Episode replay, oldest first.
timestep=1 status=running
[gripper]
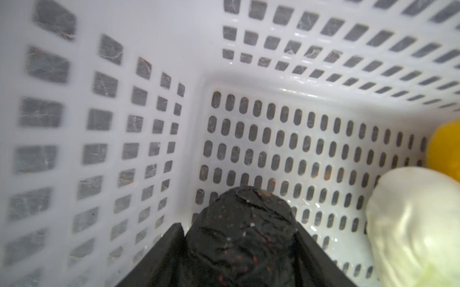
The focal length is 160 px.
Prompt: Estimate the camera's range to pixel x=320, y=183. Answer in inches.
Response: Around 4.4in.

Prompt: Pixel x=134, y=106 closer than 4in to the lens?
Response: Yep.

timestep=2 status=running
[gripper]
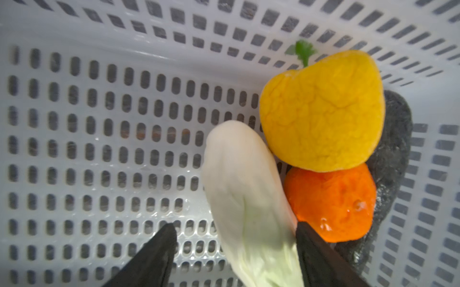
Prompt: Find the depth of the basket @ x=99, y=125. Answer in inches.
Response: Around 4.0in.

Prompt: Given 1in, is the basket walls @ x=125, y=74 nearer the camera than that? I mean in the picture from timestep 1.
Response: Nope.

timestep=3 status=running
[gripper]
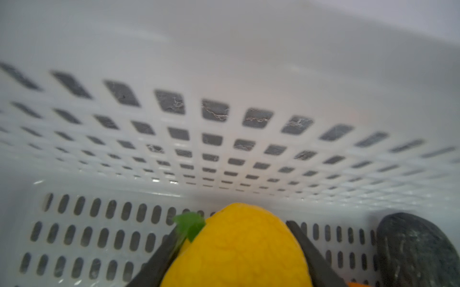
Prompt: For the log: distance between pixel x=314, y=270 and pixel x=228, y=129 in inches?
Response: Around 2.5in.

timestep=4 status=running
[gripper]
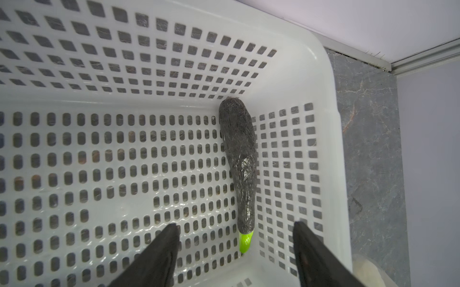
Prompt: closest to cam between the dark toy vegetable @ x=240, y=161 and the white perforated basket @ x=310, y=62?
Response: The white perforated basket.

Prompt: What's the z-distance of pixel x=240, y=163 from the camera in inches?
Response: Around 6.9in.

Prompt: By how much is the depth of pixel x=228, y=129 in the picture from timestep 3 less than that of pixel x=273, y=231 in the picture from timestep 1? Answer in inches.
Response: 0.9in.

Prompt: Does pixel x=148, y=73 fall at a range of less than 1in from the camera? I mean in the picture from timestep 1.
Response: Nope.

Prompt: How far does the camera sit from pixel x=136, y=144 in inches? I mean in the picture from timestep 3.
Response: Around 2.5in.

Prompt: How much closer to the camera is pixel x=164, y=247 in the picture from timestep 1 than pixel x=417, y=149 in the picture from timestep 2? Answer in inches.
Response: 1.8in.

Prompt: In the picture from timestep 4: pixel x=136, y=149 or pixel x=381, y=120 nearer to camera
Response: Pixel x=136, y=149.

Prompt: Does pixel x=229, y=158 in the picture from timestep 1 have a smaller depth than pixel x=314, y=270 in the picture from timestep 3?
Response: Nope.

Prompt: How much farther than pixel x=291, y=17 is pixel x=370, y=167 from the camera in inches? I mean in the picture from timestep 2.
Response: Around 1.6in.

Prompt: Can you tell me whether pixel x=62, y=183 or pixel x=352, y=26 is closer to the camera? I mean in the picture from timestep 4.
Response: Pixel x=62, y=183.

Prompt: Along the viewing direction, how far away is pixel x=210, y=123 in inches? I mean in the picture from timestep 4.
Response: Around 7.6in.

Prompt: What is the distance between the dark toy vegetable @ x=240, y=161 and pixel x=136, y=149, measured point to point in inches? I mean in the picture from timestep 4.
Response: Around 4.1in.

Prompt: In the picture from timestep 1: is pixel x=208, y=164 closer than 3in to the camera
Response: Nope.

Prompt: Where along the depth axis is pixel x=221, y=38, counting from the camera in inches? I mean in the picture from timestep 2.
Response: Around 3.6in.

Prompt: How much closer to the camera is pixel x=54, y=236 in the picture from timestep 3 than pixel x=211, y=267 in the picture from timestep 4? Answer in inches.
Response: 3.5in.

